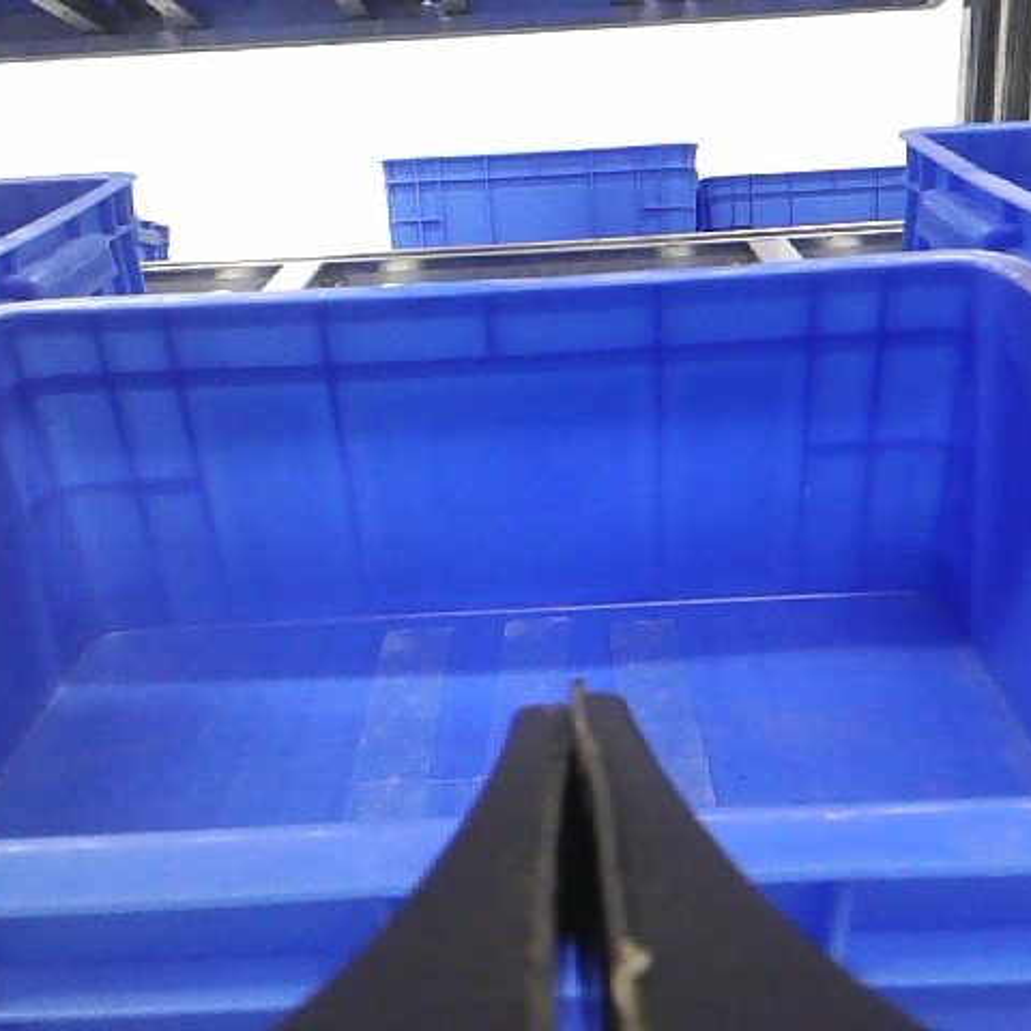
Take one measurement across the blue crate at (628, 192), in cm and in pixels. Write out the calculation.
Real span ≈ 42.7 cm
Opposite edges: (389, 204), (693, 188)
Span in pixels = √((693 - 389)² + (204 - 188)²) = 304 px
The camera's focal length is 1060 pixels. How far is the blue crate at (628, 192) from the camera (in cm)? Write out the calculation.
Distance from the camera = focal length · real span / span in pixels = 1060 · 42.7 / 304 = 148.9 cm
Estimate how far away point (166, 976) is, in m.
0.18
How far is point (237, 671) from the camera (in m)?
0.47
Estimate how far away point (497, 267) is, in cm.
112.2
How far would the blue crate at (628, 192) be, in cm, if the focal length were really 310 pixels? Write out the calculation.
Distance from the camera = focal length · real span / span in pixels = 310 · 42.7 / 304 = 43.5 cm
